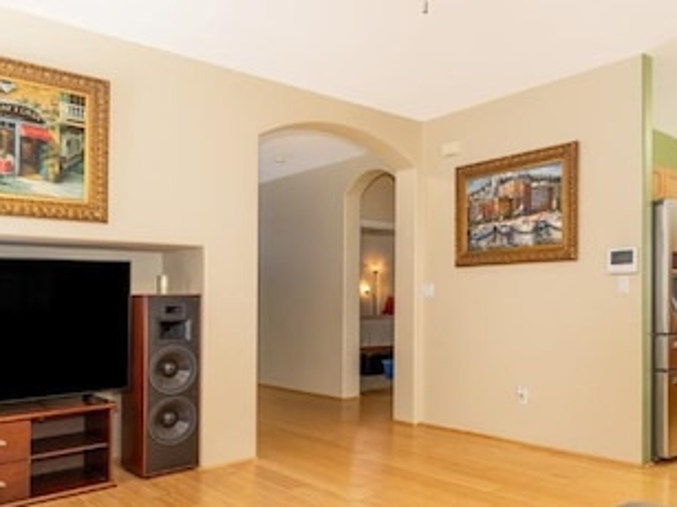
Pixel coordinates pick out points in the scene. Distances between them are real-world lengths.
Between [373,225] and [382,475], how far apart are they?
4.21m

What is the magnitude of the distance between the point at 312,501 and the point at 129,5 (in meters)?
2.94

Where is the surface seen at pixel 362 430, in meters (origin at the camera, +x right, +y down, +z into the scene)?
(0.23, 1.59, 5.11)

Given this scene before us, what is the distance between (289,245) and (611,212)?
15.1 feet

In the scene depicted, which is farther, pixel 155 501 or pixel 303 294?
pixel 303 294

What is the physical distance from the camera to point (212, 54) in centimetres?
422

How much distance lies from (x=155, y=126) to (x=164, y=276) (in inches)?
38.2

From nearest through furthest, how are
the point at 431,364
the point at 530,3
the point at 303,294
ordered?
the point at 530,3 → the point at 431,364 → the point at 303,294

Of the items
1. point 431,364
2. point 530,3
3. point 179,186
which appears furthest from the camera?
point 431,364

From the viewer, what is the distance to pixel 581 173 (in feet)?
13.7

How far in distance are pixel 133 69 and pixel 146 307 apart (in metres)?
1.48

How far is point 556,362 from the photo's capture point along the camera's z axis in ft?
13.8

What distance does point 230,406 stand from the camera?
13.7ft

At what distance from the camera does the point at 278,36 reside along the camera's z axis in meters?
3.92

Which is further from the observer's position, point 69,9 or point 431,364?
point 431,364

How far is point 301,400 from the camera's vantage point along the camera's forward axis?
687 centimetres

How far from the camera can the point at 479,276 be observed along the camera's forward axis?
490cm

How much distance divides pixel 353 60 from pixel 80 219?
2005 mm

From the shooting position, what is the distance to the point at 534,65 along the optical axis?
4.17 metres

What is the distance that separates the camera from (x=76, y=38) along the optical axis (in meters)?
3.93

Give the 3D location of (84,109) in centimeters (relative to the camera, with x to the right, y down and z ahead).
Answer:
(-143, -80, 387)

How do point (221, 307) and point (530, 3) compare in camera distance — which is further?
point (221, 307)

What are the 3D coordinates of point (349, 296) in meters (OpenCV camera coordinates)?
(0.17, 0.52, 6.80)
